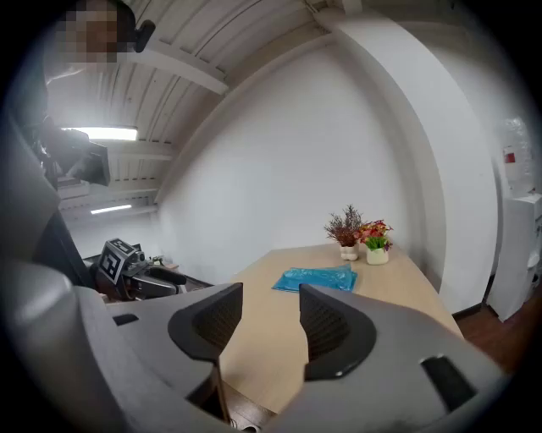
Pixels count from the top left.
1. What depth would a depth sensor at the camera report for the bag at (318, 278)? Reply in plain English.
50.1 cm, roughly.
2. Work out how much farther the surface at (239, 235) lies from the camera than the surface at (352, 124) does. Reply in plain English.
That's about 76.8 cm.
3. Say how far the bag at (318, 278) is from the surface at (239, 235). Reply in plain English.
116.8 cm or so.
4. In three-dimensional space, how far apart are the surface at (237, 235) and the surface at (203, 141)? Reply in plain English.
Just about 153.1 cm.
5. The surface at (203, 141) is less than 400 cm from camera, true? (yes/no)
yes
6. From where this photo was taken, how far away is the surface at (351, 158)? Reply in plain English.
Approximately 79.7 cm.
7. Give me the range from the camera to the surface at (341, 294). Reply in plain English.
Estimated at 7.1 cm.
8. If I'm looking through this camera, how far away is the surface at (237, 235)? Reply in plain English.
The camera is 151.9 cm from the surface at (237, 235).
